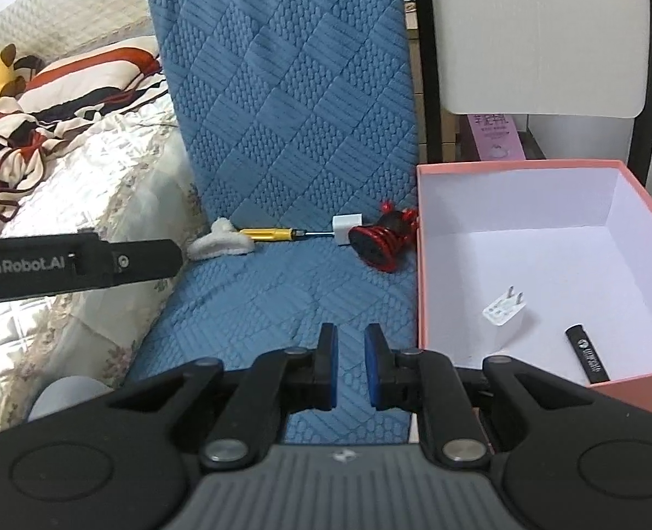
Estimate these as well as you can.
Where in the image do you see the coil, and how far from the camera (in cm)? There isn't a coil in this view.
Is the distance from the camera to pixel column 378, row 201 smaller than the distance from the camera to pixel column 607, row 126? Yes.
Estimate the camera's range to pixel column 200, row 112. About 55.3 centimetres.
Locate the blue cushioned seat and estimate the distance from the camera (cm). column 275, row 303, 54.6 centimetres
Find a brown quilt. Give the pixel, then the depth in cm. I can't spot any brown quilt.
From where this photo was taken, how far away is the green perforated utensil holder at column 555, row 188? I'd need a view that shows the green perforated utensil holder, and this one doesn't.
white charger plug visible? Yes.
